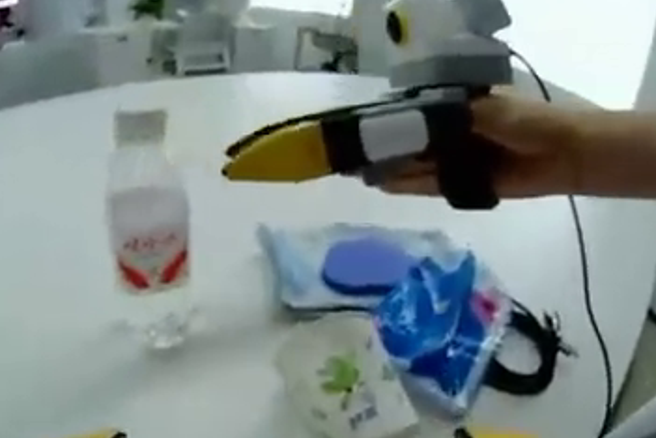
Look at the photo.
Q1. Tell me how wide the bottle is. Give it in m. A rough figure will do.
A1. 0.05 m.

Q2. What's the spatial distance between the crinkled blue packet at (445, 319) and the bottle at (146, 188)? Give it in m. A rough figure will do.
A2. 0.24 m.

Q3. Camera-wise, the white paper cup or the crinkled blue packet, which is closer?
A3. The white paper cup.

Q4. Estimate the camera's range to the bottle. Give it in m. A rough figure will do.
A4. 0.22 m.

